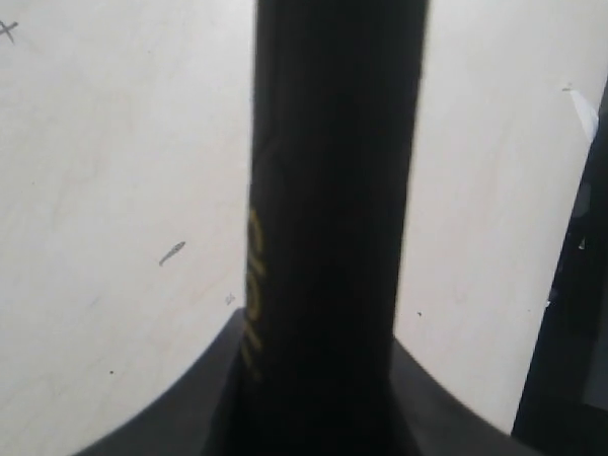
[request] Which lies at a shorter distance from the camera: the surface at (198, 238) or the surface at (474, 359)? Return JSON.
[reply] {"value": "surface at (198, 238)"}
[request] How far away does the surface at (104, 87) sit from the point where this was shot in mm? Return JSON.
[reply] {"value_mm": 204}
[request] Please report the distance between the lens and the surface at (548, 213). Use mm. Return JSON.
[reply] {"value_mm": 326}
